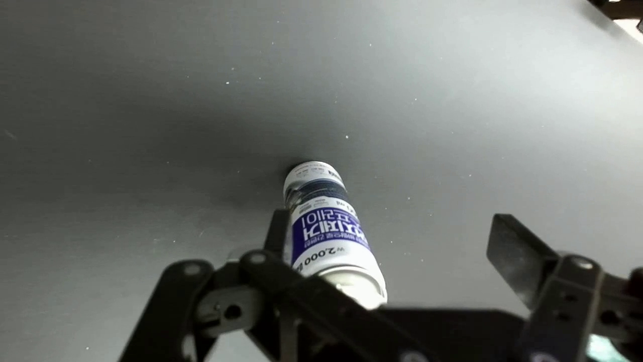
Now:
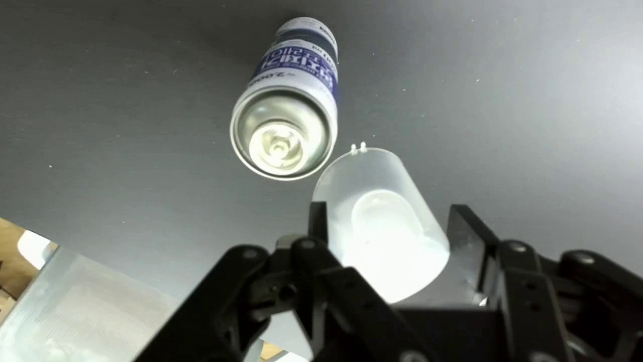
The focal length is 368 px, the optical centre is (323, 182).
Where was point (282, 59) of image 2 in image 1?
[322, 228]
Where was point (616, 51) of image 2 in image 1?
[576, 126]
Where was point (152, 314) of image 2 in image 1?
out of view
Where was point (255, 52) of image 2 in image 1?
[272, 200]
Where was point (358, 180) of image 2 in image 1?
hidden
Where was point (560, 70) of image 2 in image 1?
[537, 150]
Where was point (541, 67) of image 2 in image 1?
[520, 152]
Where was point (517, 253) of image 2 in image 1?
on the gripper
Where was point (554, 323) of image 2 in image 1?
on the gripper
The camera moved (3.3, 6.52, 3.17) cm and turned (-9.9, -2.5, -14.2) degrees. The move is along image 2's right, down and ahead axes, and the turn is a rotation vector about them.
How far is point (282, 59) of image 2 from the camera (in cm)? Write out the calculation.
In image 1: (322, 228)
Lens distortion: small
Without the rotation = (322, 228) rotated by (9.9, 2.5, 14.2) degrees = (335, 165)
Disparity in y = 165 - 59 = 106 px
Pixels from centre = 165 - 182 = -17 px
Depth = (focal length · move down - pixels from centre · move ahead) / disparity = (368 · 6.52 - (-17) · 3.17) / 106 = (2399.36 - (-53.89)) / 106 = 2453.25 / 106 = 23.1 cm
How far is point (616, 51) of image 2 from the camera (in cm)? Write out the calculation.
In image 1: (576, 126)
Lens distortion: small
Without the rotation = (576, 126) rotated by (9.9, 2.5, 14.2) degrees = (622, 127)
Disparity in y = 127 - 51 = 76 px
Pixels from centre = 127 - 182 = -55 px
Depth = (focal length · move down - pixels from centre · move ahead) / disparity = (368 · 6.52 - (-55) · 3.17) / 76 = (2399.36 - (-174.35)) / 76 = 2573.71 / 76 = 33.9 cm
